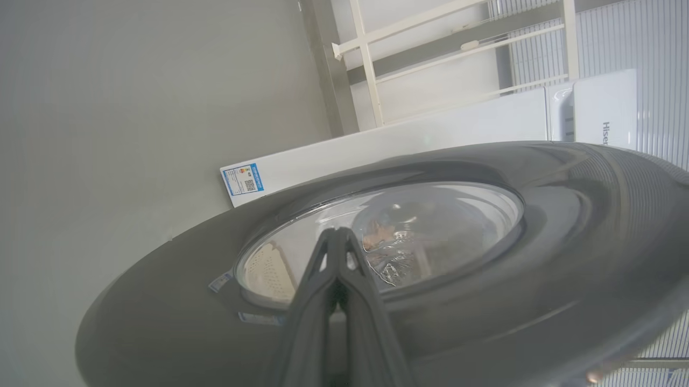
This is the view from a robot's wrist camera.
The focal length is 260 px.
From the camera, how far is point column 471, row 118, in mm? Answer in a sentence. The camera is 400 mm from point column 471, row 118.
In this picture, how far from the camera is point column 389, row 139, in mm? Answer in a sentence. It's 447 mm away.
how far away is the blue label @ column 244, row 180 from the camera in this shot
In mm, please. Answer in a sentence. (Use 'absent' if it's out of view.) The camera is 585 mm from the blue label @ column 244, row 180.
